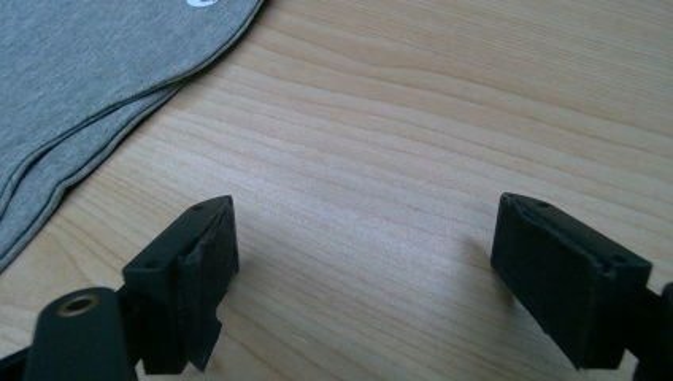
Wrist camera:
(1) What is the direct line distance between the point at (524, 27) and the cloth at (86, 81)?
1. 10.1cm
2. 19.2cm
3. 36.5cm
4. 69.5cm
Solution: 2.
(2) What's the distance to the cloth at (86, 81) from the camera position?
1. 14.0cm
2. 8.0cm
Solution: 1.
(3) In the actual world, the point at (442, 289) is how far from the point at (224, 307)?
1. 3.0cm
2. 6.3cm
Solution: 2.
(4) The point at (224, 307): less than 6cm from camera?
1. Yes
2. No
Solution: 2.
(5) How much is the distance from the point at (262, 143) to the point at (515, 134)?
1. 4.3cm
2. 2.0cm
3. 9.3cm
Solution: 3.
